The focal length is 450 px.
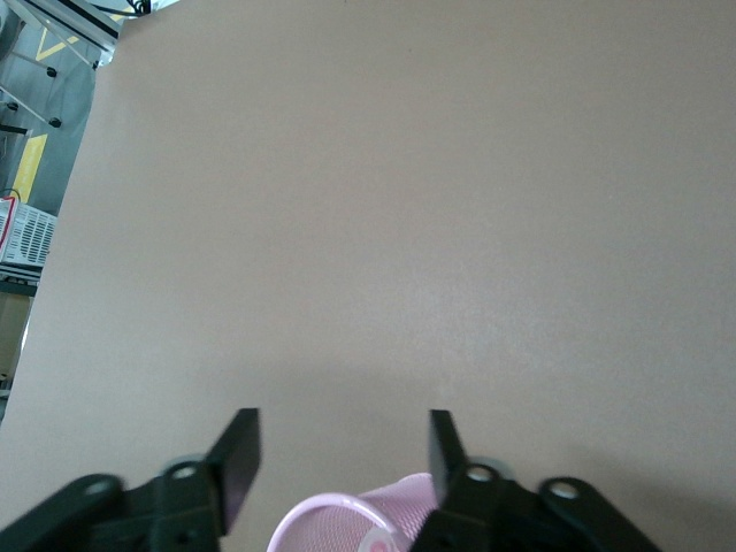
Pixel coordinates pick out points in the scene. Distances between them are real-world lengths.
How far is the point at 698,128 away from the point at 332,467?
0.310m

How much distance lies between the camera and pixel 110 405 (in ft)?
1.561

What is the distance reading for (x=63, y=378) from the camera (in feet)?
1.757

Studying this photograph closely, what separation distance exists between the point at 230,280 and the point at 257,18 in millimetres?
291

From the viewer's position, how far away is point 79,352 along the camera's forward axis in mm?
529

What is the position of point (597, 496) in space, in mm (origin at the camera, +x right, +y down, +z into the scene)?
(53, 51, 104)

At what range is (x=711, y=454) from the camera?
21.2 cm

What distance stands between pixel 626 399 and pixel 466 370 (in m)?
0.089

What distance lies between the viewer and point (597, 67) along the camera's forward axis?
27.8cm

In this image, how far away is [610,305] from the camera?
0.813 feet

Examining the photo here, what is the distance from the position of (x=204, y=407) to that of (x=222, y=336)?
0.215 ft

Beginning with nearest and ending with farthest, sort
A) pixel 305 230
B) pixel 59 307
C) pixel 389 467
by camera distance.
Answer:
pixel 389 467, pixel 305 230, pixel 59 307

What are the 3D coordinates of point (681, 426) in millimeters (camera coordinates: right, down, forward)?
(155, 72, 220)

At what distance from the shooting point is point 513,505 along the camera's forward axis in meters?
0.108

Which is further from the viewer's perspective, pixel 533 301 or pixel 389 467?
pixel 389 467

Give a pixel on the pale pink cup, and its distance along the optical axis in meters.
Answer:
(346, 523), 0.226 meters

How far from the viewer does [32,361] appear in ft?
1.905

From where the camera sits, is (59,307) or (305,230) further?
(59,307)
